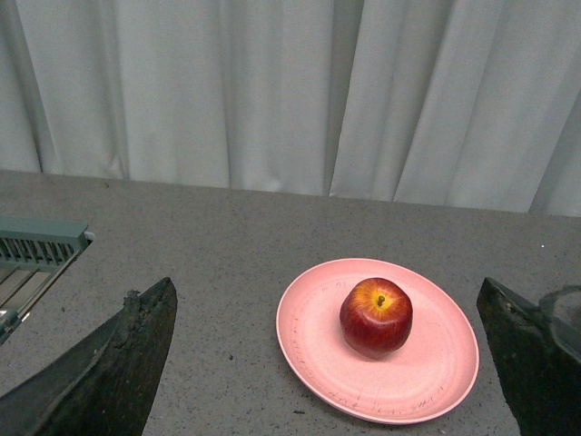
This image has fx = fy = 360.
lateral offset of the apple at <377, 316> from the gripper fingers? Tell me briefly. From here, 80 mm right.
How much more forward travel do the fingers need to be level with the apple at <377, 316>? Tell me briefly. The apple at <377, 316> is 195 mm ahead.
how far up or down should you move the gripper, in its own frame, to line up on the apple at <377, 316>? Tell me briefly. It's 201 mm down.
